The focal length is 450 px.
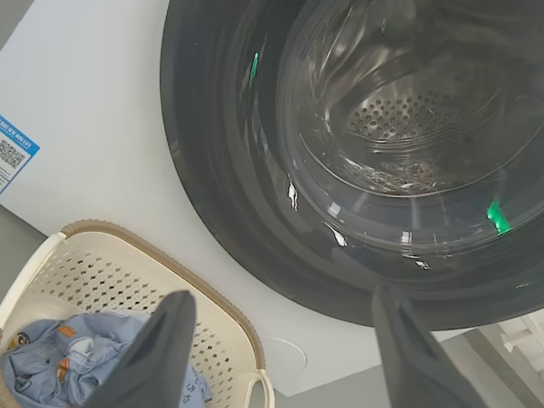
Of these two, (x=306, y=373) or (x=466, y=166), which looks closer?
(x=466, y=166)

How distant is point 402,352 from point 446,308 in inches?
17.35

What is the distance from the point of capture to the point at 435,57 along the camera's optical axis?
1.325 feet

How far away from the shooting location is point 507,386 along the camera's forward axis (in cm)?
172.9

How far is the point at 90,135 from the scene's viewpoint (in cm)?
44.0

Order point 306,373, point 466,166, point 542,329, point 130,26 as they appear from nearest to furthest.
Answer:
point 130,26, point 466,166, point 306,373, point 542,329

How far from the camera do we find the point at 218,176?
424 mm

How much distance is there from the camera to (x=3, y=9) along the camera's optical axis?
702 millimetres

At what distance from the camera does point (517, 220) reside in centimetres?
44.1

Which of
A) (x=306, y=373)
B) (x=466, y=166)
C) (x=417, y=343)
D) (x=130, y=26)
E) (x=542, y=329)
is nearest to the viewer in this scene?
(x=417, y=343)

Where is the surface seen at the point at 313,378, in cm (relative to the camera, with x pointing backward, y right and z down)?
(-66.4, 6.2, 26.3)

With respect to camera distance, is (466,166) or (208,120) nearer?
(208,120)

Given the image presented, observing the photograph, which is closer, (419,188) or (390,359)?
(390,359)

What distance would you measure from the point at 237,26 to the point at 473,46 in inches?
8.13

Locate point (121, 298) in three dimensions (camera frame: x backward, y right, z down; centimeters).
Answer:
(-53.0, -17.5, 11.2)

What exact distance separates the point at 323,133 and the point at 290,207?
82 millimetres

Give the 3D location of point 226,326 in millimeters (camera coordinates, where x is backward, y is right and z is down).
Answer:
(-552, -55, 151)

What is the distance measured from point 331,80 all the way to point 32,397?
1.317 ft

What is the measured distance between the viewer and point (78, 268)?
49.7cm

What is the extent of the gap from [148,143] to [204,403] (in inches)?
11.12

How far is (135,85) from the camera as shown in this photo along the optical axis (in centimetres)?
40.2

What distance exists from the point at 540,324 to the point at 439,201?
4.891 ft

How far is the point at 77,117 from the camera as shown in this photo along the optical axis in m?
0.43
